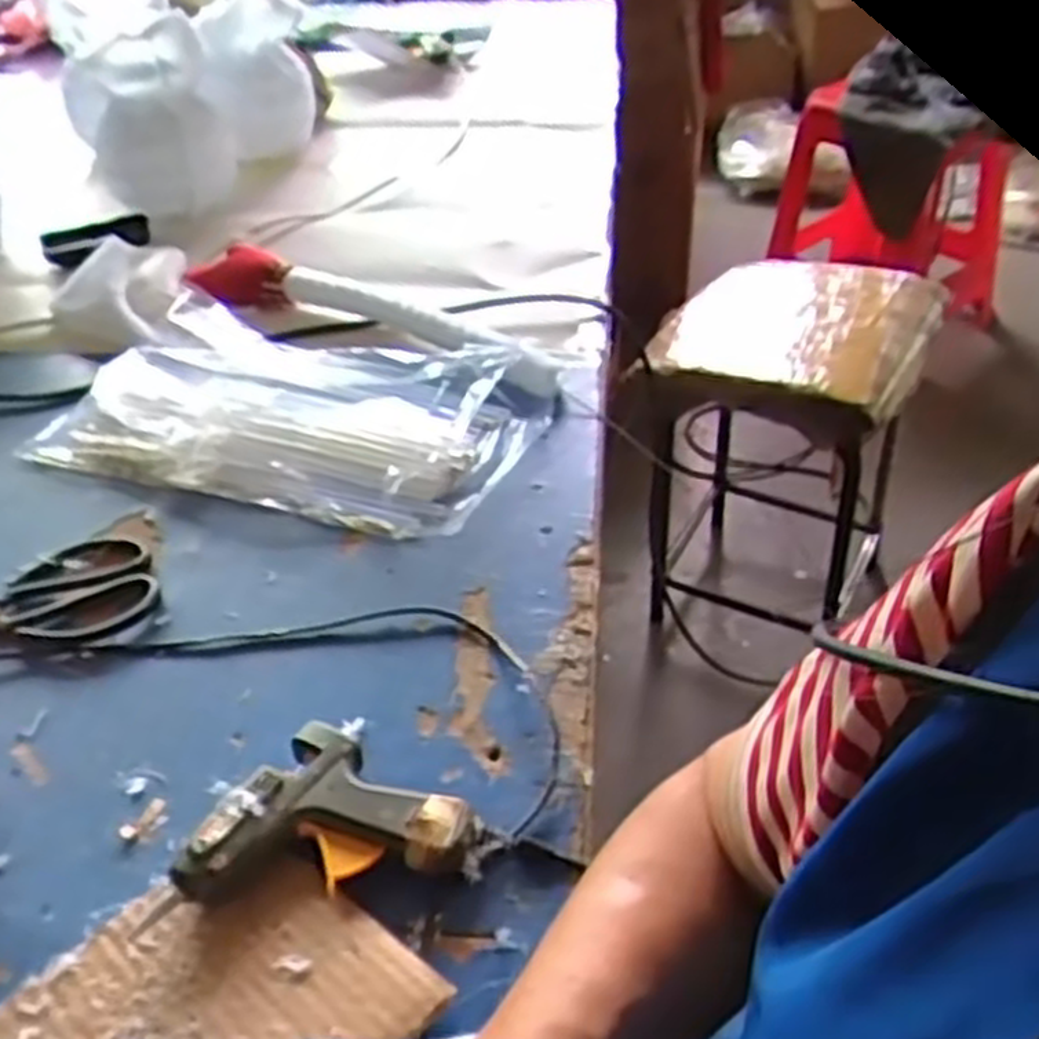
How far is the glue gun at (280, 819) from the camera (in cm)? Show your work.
Opposite edges: (151, 911), (474, 847)
Actual size ≈ 15.8 cm
Size in the image = √((474 − 151)² + (911 − 847)²) = 329 px
Focal length ≈ 1050 px
Distance from the camera = focal length × actual size / size in the image = 1050 × 15.8 / 329 = 50.4 cm
